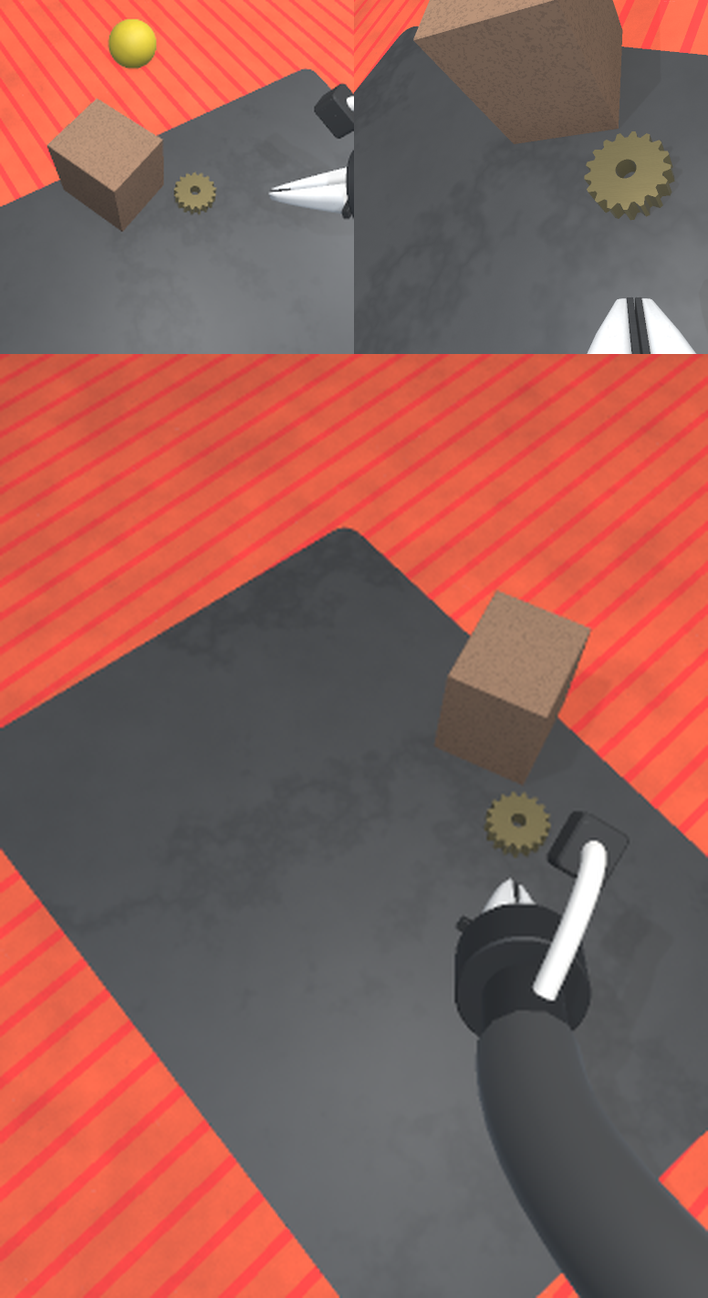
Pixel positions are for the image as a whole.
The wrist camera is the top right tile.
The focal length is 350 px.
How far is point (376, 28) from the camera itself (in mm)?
468

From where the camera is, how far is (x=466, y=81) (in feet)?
0.70

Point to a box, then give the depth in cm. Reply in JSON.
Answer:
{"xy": [529, 46], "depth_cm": 18.1}

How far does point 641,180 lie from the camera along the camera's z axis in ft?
0.61

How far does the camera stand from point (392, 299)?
0.830 feet

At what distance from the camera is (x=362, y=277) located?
276 mm

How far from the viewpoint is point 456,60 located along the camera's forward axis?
201 mm

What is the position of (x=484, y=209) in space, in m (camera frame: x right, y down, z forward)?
(-0.030, 0.022, 0.252)

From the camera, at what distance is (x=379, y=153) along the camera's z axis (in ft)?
1.12

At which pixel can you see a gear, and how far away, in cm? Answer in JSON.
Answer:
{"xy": [635, 186], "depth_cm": 18.6}

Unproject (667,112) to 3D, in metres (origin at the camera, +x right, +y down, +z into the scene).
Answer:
(0.088, -0.042, 0.216)

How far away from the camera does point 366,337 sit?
0.25 meters
